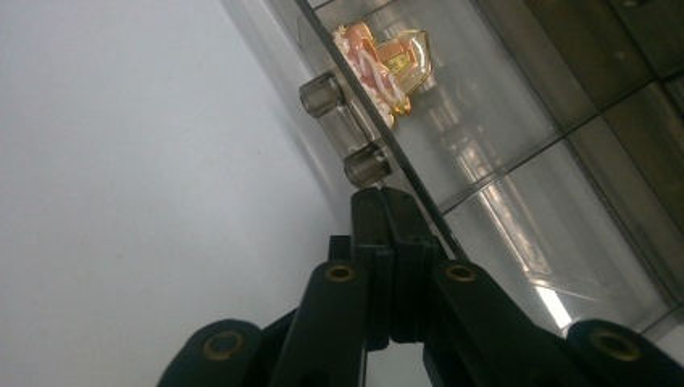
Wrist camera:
1. Is pixel (458, 278) further back in the scene than pixel (631, 250)?
No.
2. What's the z-distance of pixel (465, 55) from the camera?
Approx. 12.9 centimeters.
3. Checking: how far is pixel (465, 55) from pixel (631, 250)?
Approx. 9.2 centimeters.
4. How far does the camera sit from pixel (576, 142)?
Approx. 12.5 centimeters.
5. Give me the range from the camera to pixel (158, 186).
Approx. 11.3 centimeters.
6. From where this photo was taken, how far away is pixel (220, 183)?
Approx. 11.5 centimeters.
